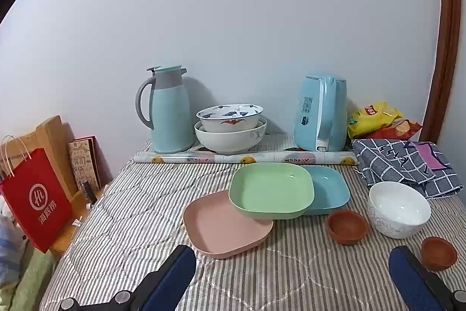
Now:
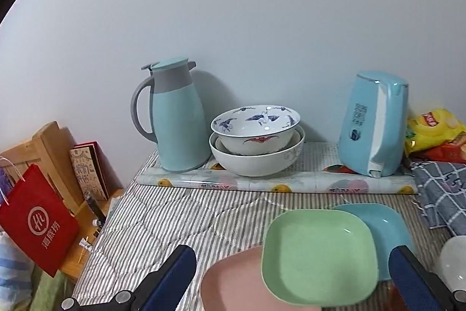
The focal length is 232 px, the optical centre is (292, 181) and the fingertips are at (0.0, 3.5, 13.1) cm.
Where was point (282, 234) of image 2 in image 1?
[245, 179]
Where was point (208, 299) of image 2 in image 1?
[189, 223]
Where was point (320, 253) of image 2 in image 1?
[272, 190]
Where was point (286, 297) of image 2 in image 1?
[245, 210]
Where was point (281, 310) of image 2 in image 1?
[243, 230]
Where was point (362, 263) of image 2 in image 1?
[302, 194]
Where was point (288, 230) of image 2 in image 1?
[249, 177]
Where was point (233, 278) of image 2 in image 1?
[207, 211]
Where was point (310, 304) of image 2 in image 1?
[263, 216]
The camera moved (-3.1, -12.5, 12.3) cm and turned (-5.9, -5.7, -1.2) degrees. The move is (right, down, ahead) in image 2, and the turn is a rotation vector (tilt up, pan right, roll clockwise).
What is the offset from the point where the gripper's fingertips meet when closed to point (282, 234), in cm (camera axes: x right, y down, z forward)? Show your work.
Match in image 1: (245, 179)
Lens distortion: small
Corrected for the turn = (245, 179) rotated by (5.9, 5.7, 1.2) degrees = (269, 154)
Shift in y = 154 - 234 = -80 px
Pixels from centre = 154 - 181 = -27 px
Depth = (focal length * move down - pixels from centre * move ahead) / shift = (232 * (-12.5) - (-27) * 12.3) / (-80) = (-2900 - (-332.1)) / (-80) = -2567.9 / (-80) = 32.1 cm
Right of the camera = (x - centre x) * depth / focal length = (282 - 292) * 32.1 / 232 = -1.4 cm
Down from the camera = (y - centre y) * depth / focal length = (234 - 181) * 32.1 / 232 = 7.3 cm
Offset = (right, down, depth) - fingertips = (-1.4, 7.3, 32.1) - (0.0, 3.5, 13.1) = (-1.4, 3.8, 19.0) cm
Would the fingertips close on that exact spot? no
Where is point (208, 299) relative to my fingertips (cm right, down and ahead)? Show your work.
Match in image 1: (189, 223)
Lens distortion: too large to triangulate
Depth ~ 26.1 cm
Right of the camera ~ -11.1 cm
Down from the camera ~ 15.4 cm
Offset = (right, down, depth) - fingertips = (-11.1, 15.4, 26.1) - (0.0, 3.5, 13.1) = (-11.1, 11.9, 13.0) cm
Would the fingertips close on that exact spot? no
